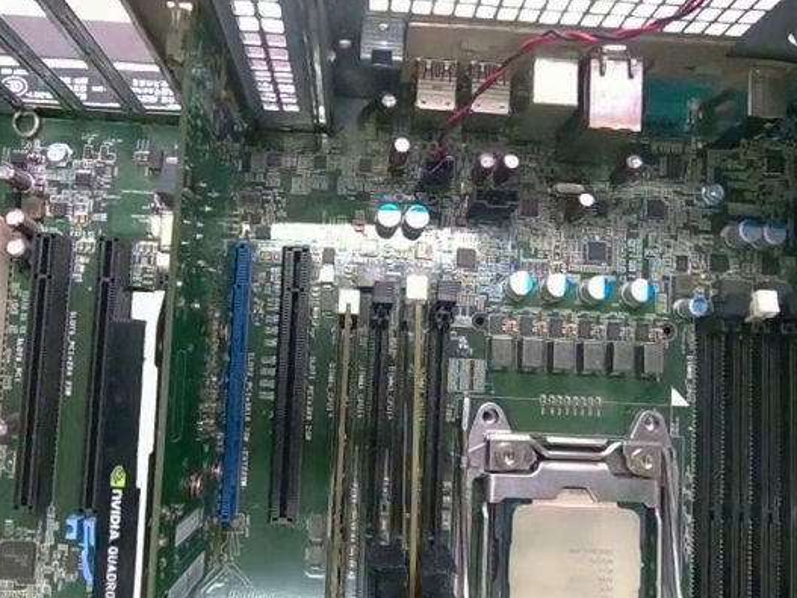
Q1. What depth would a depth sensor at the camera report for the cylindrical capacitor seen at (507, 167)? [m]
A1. Approximately 0.198 metres

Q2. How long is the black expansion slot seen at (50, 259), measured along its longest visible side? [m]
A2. Approximately 0.088 metres

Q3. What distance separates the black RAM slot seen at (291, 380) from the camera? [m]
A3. Approximately 0.197 metres

